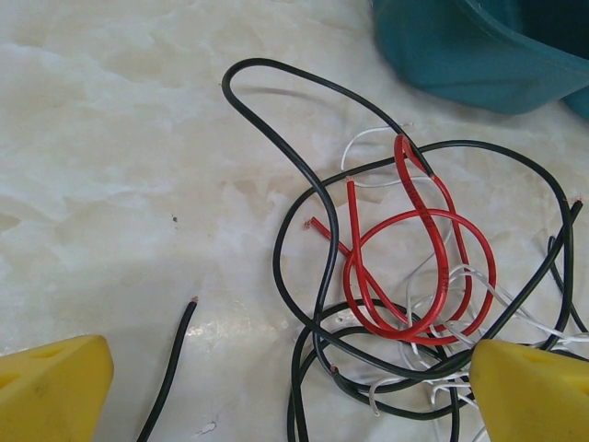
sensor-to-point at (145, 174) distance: 6.1 in
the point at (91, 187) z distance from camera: 5.8 in
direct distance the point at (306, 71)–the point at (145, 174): 4.2 in
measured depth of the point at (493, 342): 3.4 in
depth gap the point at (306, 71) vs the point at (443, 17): 1.1 in
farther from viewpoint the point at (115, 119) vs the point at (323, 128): the point at (323, 128)
